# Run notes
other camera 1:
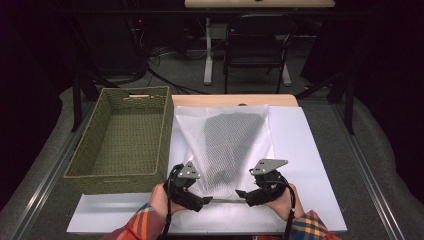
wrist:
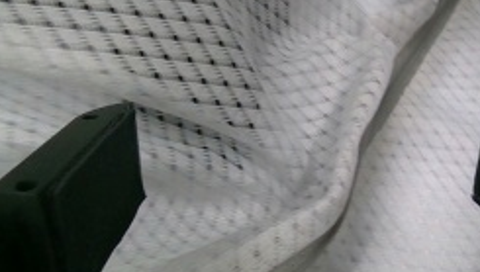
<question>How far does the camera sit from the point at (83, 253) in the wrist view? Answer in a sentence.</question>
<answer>The picture puts the point at (83, 253) in the wrist view at a depth of 3.1 inches.</answer>
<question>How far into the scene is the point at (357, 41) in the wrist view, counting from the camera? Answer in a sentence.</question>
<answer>The point at (357, 41) in the wrist view appears at a camera distance of 7.0 inches.</answer>
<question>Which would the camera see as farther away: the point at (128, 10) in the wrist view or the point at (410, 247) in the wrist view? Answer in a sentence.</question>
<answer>Of the pair the point at (128, 10) in the wrist view and the point at (410, 247) in the wrist view, the one farther out is the point at (410, 247) in the wrist view.</answer>
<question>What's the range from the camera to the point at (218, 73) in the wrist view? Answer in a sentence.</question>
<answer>The point at (218, 73) in the wrist view sits 5.6 inches from the camera.</answer>
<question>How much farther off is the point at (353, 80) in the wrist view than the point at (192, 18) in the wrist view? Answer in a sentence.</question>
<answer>The point at (353, 80) in the wrist view is farther from the camera than the point at (192, 18) in the wrist view by 1.3 inches.</answer>
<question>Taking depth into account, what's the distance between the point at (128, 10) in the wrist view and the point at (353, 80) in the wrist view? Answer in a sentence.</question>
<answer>distance from the point at (128, 10) in the wrist view to the point at (353, 80) in the wrist view is roughly 3.5 inches</answer>
